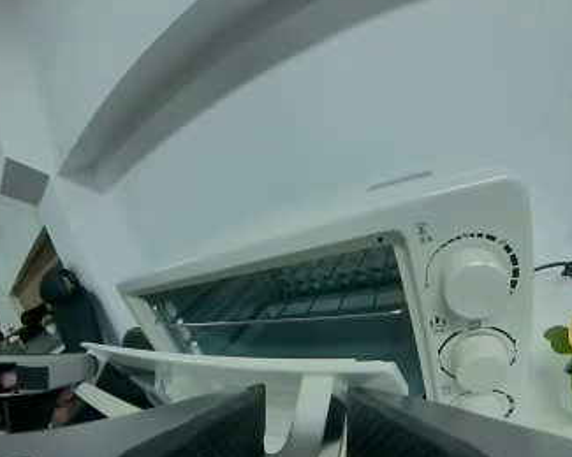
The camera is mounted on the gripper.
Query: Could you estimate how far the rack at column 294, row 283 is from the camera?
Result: ~50.7 cm.
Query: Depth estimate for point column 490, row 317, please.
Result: ~12.9 cm.
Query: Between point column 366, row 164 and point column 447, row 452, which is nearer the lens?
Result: Point column 447, row 452.
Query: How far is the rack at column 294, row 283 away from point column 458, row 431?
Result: ~45.7 cm.
